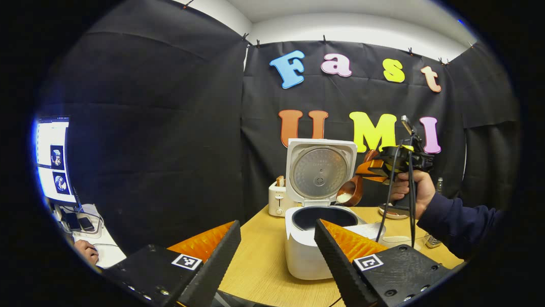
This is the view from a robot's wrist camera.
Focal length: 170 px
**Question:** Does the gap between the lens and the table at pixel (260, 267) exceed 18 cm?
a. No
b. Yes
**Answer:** b.

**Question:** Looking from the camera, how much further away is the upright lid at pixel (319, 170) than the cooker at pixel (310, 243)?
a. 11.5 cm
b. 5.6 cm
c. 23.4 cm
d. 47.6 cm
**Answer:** c.

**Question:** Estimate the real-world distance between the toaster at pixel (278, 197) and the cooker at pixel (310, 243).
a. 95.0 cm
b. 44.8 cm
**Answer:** b.

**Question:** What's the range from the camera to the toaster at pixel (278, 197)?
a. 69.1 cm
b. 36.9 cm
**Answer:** a.

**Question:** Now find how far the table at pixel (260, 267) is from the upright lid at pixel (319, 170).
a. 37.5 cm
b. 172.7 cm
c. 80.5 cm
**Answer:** a.

